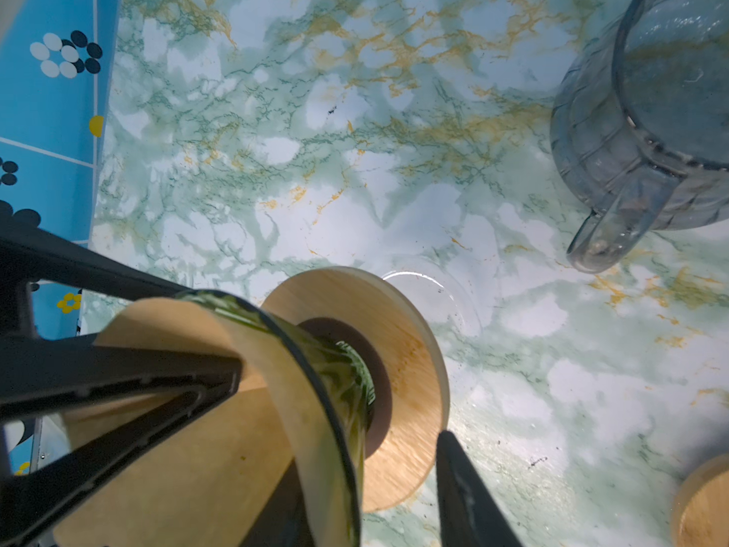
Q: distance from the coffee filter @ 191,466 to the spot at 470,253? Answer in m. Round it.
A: 0.19 metres
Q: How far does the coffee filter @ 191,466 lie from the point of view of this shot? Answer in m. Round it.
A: 0.13 metres
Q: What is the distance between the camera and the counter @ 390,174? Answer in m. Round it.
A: 0.26 metres
